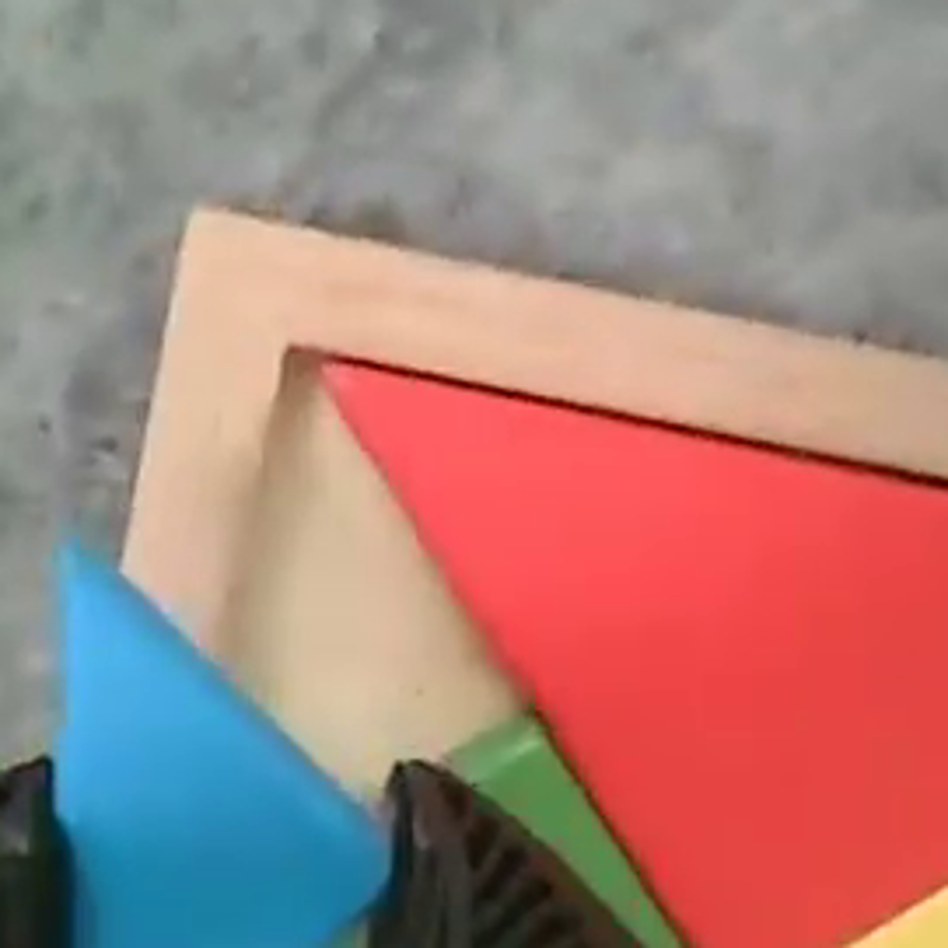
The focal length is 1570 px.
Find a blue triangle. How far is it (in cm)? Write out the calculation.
Position in the image: (222, 858)
Endpoints: (72, 857), (386, 853)
Size in the image = sqrt((386 - 72)^2 + (857 - 853)^2) = 314 px
Actual size ≈ 2.3 cm
Depth = focal length * actual size / size in the image = 1570 * 2.3 / 314 = 11.5 cm
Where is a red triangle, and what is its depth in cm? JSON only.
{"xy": [820, 676], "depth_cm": 13.5}
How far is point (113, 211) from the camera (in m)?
0.139
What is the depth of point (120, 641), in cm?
11.3
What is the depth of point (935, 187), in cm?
13.9
